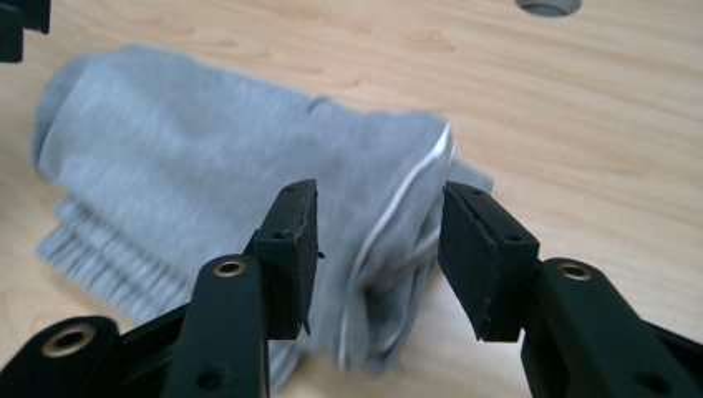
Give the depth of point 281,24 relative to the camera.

0.306 meters

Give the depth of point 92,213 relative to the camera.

0.180 meters

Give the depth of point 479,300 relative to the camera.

0.080 meters

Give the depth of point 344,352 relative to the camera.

0.142 meters

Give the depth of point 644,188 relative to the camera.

0.189 meters

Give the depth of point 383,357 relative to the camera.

0.155 meters

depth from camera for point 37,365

0.051 meters

